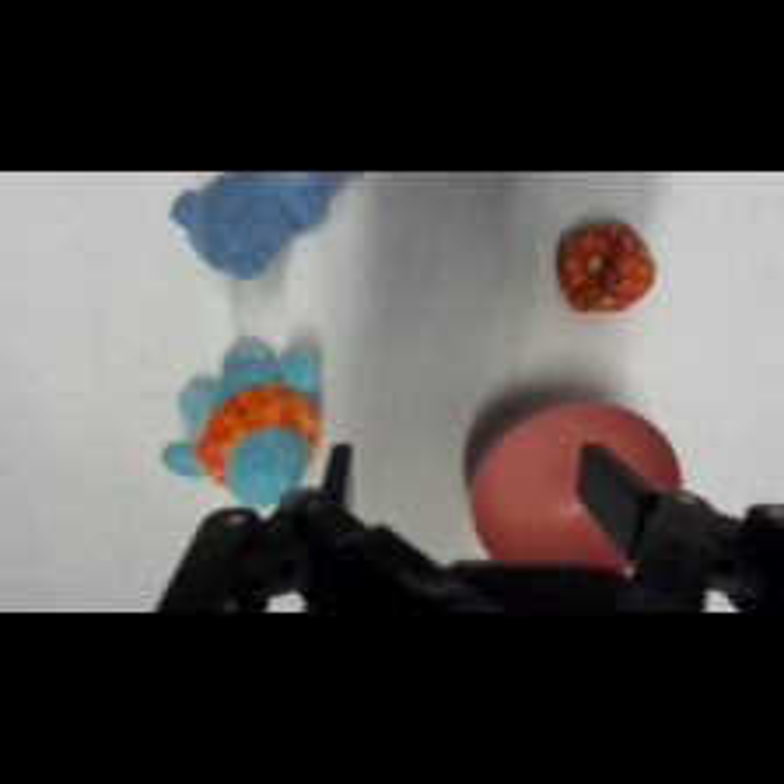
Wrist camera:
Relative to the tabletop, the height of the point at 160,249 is 0.000 m.
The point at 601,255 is 0.042 m above the tabletop.
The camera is 0.382 m above the tabletop.
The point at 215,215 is 0.064 m above the tabletop.
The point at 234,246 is 0.067 m above the tabletop.
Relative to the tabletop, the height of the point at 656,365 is 0.000 m.
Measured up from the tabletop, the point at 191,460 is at 0.046 m.
